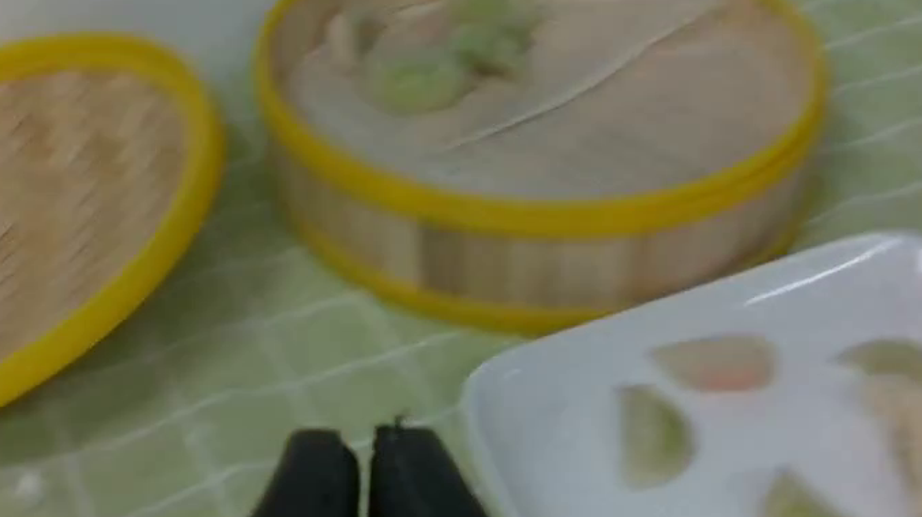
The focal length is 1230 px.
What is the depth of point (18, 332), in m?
0.468
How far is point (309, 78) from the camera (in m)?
0.620
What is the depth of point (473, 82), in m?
0.612
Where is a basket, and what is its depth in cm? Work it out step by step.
Pixel: (489, 259)
Endpoints: (268, 127), (819, 127)
Size in the image = 819 - 268 = 551 px
True size: about 23.2 cm
Depth = focal length * true size / size in the image = 1230 * 23.2 / 551 = 51.8 cm
